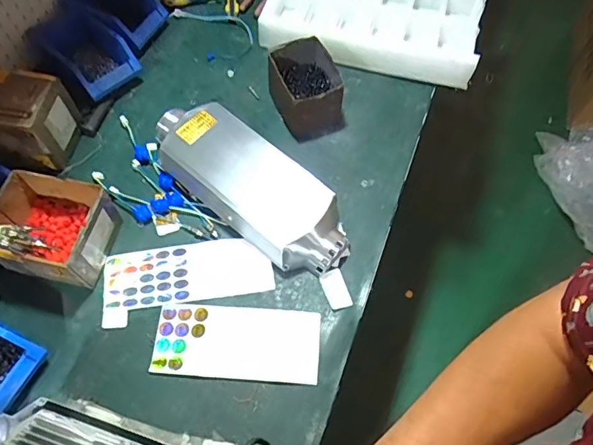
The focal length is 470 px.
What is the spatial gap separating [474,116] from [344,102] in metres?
0.876

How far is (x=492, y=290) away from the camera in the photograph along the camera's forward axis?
1.742 metres

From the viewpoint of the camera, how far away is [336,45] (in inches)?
35.97

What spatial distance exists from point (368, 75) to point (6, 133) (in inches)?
25.50

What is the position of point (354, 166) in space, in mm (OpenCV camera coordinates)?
(105, -102, 849)

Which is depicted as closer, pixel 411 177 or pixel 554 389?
pixel 554 389

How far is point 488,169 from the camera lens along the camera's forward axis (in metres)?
1.670

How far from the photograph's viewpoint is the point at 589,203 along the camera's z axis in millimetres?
1662

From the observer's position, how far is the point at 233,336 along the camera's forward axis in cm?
71.3

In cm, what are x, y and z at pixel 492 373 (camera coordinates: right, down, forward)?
(15.1, 11.6, 36.2)

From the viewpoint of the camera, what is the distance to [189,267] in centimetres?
75.6

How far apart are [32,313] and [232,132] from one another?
422 mm

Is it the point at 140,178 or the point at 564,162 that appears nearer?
the point at 140,178

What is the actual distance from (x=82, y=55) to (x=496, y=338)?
885 mm

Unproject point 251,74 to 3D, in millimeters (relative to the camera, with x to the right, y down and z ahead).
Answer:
(-90, -292, 933)

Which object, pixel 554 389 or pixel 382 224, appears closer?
pixel 554 389

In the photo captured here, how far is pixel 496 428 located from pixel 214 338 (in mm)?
449

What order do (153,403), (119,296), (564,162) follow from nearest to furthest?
(153,403) < (119,296) < (564,162)

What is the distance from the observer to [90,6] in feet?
2.868

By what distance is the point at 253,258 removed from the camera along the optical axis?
0.771 metres

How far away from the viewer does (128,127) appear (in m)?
0.865

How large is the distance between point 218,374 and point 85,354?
0.201m

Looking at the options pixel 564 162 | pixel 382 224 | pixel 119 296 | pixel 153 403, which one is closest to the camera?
pixel 153 403
